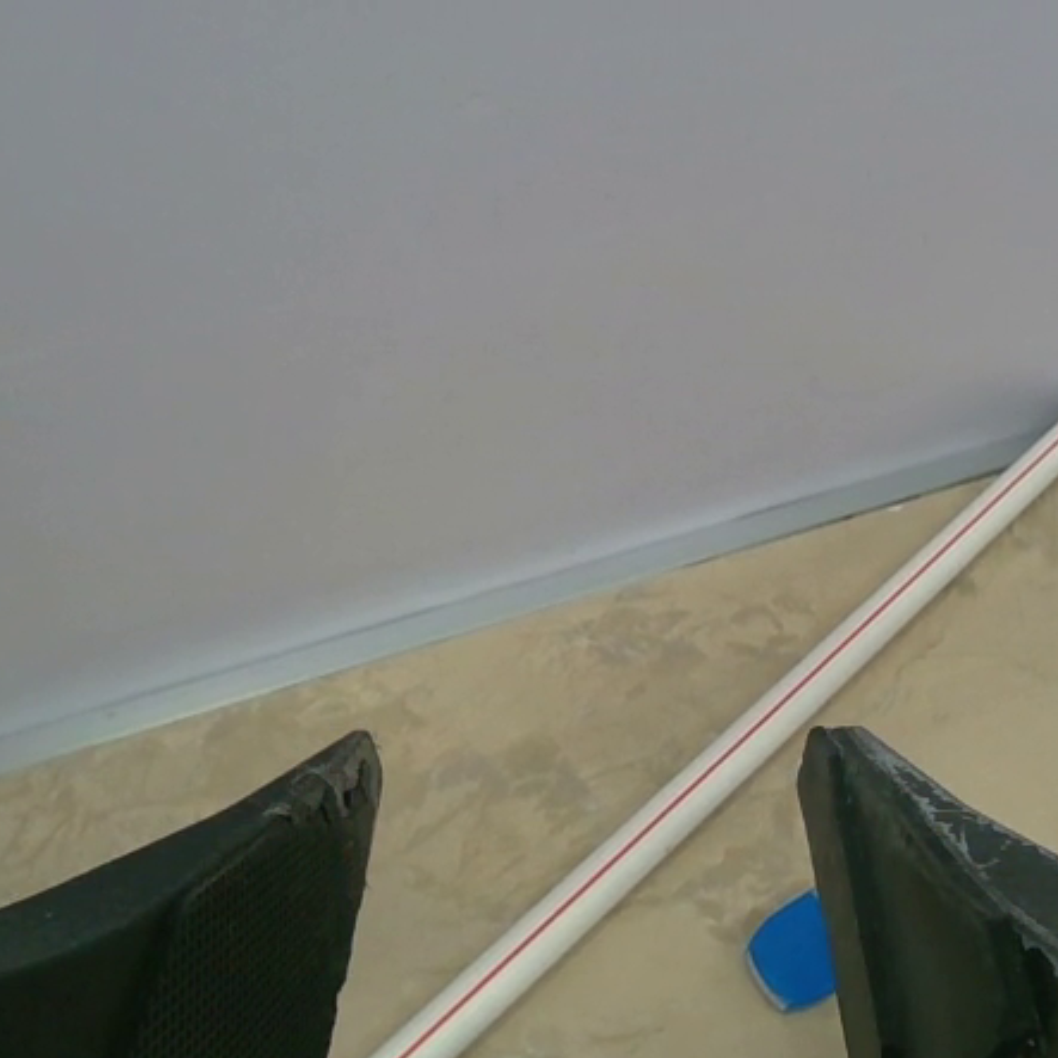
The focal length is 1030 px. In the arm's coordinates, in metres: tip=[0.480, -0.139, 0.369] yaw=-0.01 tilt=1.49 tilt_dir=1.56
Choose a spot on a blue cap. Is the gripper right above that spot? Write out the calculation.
Blue cap: at (794, 951)
Spot straight below the gripper: below the picture
Gap right in the picture ≈ 0.080 m
Gap up in the picture ≈ 0.079 m
Picture right, in the arm's axes = (cos(yaw), sin(yaw)) = (cos(-0.01), sin(-0.01)) = (1.000, -0.010)
Picture up, in the arm's axes = (-sin(yaw), cos(yaw)) = (0.010, 1.000)
Move = gap right × picture right + gap up × picture up = 0.080 × (1.000, -0.010) + 0.079 × (0.010, 1.000) = (0.081, 0.078) m
Goal = tip + move = (0.480, -0.139) + (0.081, 0.078) = (0.561, -0.061) m
Length of the move = √(0.081² + 0.078²) = 0.112 m
Lined up (within 0.02 m)? 0.112 ≥ 0.02, so no
